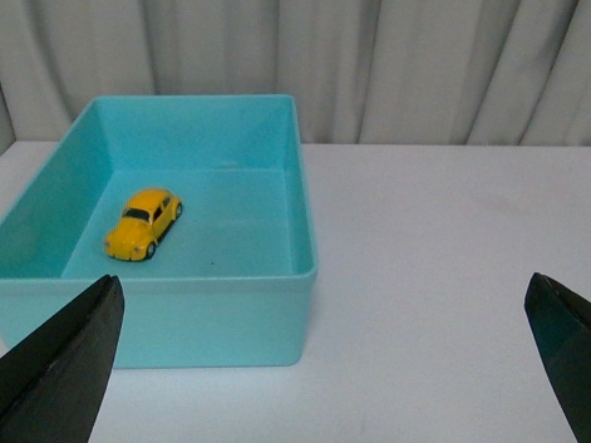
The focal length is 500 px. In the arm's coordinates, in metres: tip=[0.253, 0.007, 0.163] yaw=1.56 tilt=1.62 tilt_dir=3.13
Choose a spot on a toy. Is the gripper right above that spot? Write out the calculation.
Toy: pixel (153, 210)
Spot straight below the gripper: below the picture
Error right in the picture ≈ -0.119 m
Error up in the picture ≈ 0.334 m
Picture right, in the arm's axes = (cos(yaw), sin(yaw)) = (cos(1.56), sin(1.56)) = (0.011, 1.000)
Picture up, in the arm's axes = (-sin(yaw), cos(yaw)) = (-1.000, 0.011)
Move = error right × picture right + error up × picture up = -0.119 × (0.011, 1.000) + 0.334 × (-1.000, 0.011) = (-0.335, -0.115) m
Goal = tip + move = (0.253, 0.007) + (-0.335, -0.115) = (-0.082, -0.108) m
Distance to move = √((-0.335)² + (-0.115)²) = 0.354 m
Lined up (within 0.02 m)? 0.354 ≥ 0.02, so no
